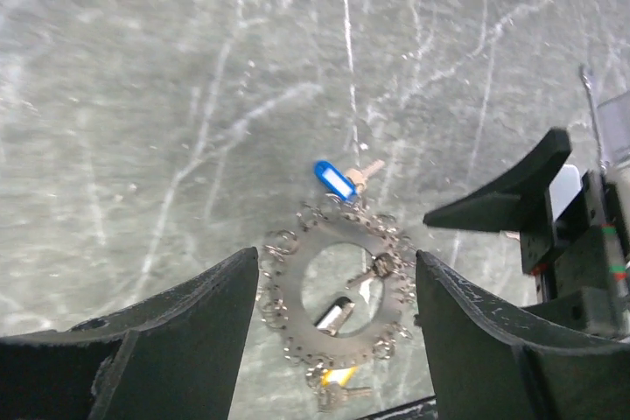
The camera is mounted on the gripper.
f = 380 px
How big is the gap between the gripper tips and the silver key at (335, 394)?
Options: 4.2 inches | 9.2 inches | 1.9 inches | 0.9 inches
9.2 inches

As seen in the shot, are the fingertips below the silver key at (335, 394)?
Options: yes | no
no

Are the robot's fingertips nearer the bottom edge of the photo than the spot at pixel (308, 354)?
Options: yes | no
no

